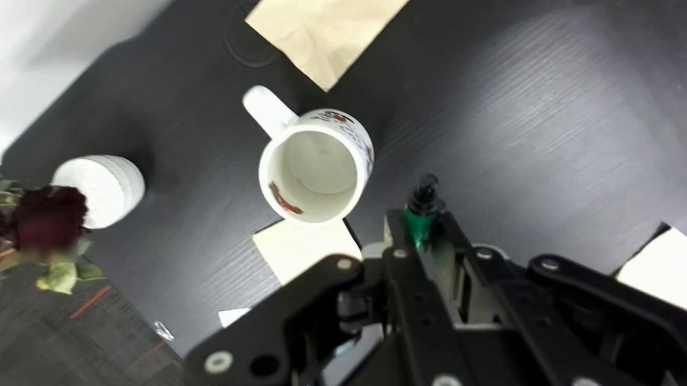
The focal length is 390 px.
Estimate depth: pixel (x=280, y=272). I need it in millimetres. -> around 479 mm
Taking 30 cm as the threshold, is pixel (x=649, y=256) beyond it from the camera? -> yep
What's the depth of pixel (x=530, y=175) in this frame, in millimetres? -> around 417 mm
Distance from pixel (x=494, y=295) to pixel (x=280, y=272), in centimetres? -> around 40.4 cm
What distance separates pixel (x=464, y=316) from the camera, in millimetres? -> around 129 mm
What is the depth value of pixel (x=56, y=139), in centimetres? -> around 45.0 cm
